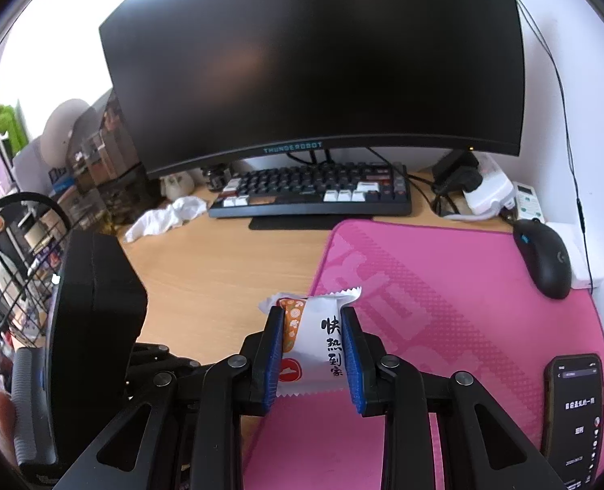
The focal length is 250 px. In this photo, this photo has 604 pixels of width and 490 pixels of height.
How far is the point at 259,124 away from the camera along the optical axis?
26.3 centimetres

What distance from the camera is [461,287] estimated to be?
0.198 m

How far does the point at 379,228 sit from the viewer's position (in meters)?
0.284

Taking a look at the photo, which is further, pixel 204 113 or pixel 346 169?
pixel 346 169

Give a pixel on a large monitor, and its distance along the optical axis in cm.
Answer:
(311, 59), 19.8 cm

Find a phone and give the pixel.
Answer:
[573,414]

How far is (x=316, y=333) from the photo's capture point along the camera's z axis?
0.110 metres

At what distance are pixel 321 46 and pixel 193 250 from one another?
1.008 feet

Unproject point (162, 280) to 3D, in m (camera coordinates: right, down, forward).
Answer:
(-0.191, 0.047, 0.301)

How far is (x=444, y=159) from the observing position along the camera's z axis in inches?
12.27

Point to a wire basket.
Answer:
(24, 269)

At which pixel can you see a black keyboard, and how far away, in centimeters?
(311, 188), 34.3 centimeters

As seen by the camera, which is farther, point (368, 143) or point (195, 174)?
point (195, 174)

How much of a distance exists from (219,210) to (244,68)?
222 millimetres

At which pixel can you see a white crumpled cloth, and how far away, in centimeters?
(165, 219), 39.9 centimeters

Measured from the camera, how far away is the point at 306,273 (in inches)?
10.28

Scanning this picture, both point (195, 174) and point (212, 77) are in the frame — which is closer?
point (212, 77)

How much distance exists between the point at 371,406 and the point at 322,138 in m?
0.257

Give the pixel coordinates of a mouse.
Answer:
(547,261)

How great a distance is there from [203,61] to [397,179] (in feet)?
0.966

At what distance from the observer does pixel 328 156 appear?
388 millimetres

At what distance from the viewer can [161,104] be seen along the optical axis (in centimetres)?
26.4

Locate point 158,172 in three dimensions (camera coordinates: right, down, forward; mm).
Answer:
(-237, -121, 349)
